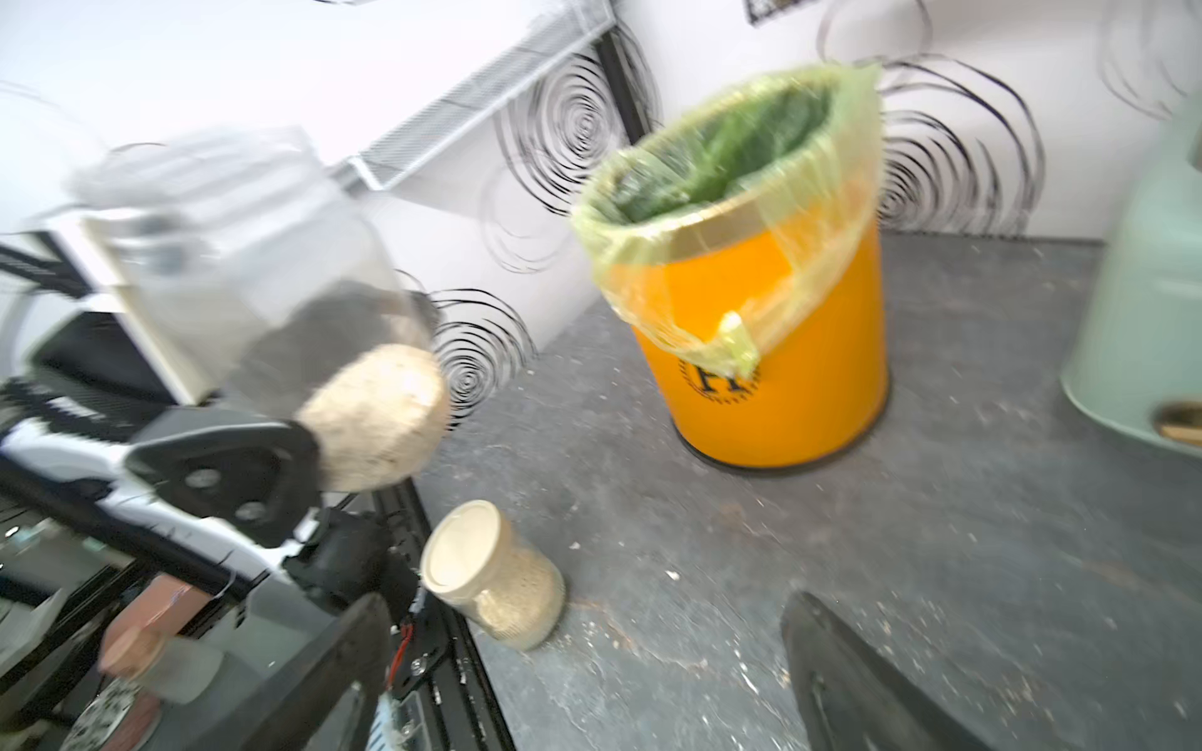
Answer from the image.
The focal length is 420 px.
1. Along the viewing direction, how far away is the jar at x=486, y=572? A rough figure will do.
Roughly 337 millimetres
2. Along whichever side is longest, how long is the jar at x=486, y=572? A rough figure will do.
Roughly 140 millimetres
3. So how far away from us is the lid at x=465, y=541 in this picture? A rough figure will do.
Roughly 362 millimetres
